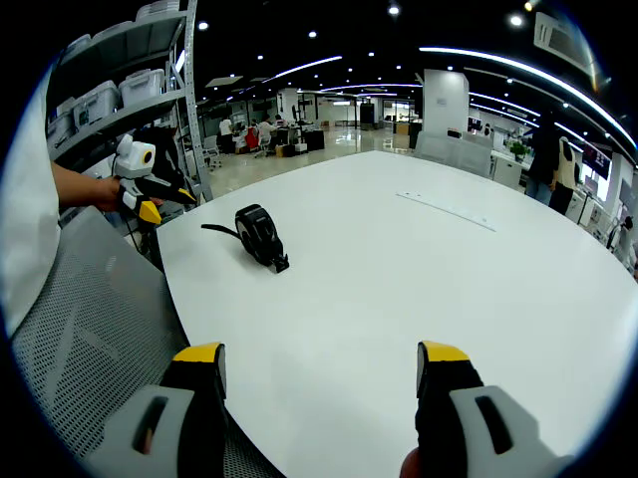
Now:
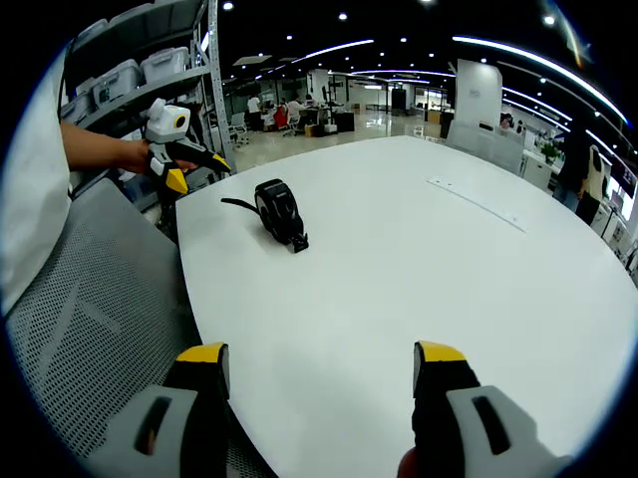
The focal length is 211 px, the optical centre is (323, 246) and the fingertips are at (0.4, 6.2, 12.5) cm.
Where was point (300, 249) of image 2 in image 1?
[282, 269]
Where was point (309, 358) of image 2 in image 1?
[300, 368]
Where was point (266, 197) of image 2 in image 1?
[247, 222]
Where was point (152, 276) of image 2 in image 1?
[142, 304]
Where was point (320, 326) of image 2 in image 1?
[307, 337]
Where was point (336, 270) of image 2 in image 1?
[317, 285]
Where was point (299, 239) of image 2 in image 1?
[280, 260]
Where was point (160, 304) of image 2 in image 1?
[153, 330]
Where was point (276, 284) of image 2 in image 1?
[262, 303]
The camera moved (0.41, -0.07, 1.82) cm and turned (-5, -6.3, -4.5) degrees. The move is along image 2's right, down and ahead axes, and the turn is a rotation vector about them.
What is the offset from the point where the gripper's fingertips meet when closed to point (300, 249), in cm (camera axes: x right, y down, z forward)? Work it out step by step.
Match in image 1: (282, 269)
Lens distortion: small
Without the rotation = (282, 269) rotated by (5, 6.3, 4.5) degrees = (305, 248)
Parallax in x = 305 − 300 = 5 px, too small to triangulate
Estimated depth ≈ 30.2 cm
Right of the camera = (x − centre x) × depth ÷ focal length = (300 − 323) × 30.2 ÷ 211 = -3.3 cm
Down from the camera = (y − centre y) × depth ÷ focal length = (249 − 246) × 30.2 ÷ 211 = 0.4 cm
From the fingertips = (right, down, depth) − fingertips = (-3.3, 0.4, 30.2) − (0.4, 6.2, 12.5) = (-3.7, -5.8, 17.7) cm
Would the fingertips close on that exact spot? no
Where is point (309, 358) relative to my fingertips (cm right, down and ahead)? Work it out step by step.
Match in image 1: (300, 368)
Lens distortion: too large to triangulate
Estimated depth ≈ 18.4 cm
Right of the camera ≈ -1.4 cm
Down from the camera ≈ 10.8 cm
From the fingertips = (right, down, depth) − fingertips = (-1.4, 10.8, 18.4) − (0.4, 6.2, 12.5) = (-1.8, 4.6, 5.9) cm
Would the fingertips close on that exact spot? no
